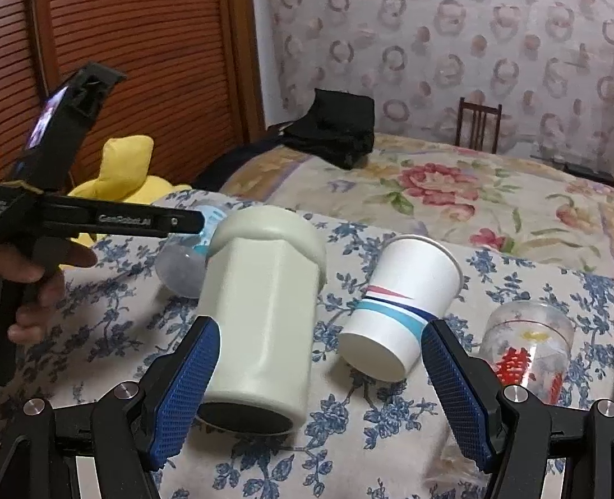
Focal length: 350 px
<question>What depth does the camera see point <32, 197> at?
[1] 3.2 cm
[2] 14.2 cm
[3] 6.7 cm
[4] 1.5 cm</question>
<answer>[2]</answer>
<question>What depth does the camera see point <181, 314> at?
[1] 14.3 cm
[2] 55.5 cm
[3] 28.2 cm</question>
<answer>[3]</answer>
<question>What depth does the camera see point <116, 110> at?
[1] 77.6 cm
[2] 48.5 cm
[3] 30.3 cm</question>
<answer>[1]</answer>
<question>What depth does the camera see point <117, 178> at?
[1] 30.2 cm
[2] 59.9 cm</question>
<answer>[2]</answer>
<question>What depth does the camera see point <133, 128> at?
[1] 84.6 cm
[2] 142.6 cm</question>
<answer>[1]</answer>
